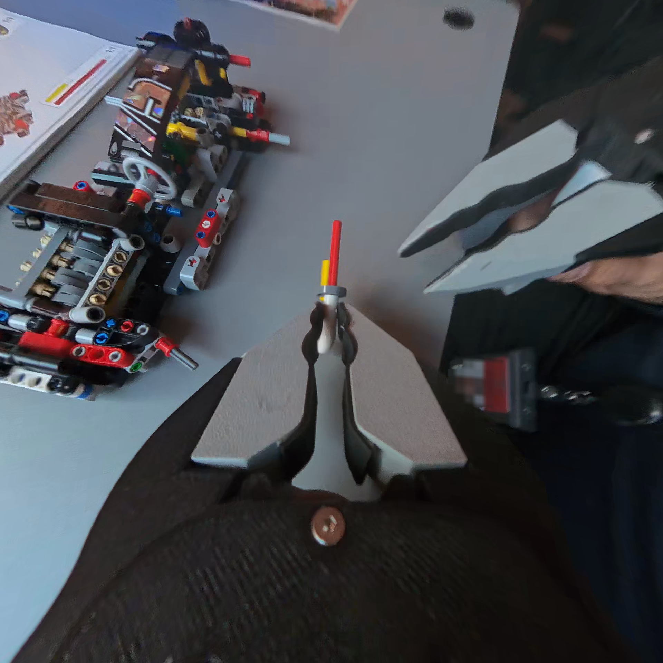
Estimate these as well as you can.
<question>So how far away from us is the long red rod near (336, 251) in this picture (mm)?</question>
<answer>approx. 147 millimetres</answer>
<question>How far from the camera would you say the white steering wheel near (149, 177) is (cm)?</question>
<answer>approx. 13.4 centimetres</answer>
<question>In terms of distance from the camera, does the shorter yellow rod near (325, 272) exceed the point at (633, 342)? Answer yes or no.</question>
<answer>no</answer>
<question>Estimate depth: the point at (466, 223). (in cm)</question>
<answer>approx. 15.7 centimetres</answer>
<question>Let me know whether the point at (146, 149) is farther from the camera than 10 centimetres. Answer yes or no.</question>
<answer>yes</answer>
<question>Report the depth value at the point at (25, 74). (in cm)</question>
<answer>approx. 22.0 centimetres</answer>
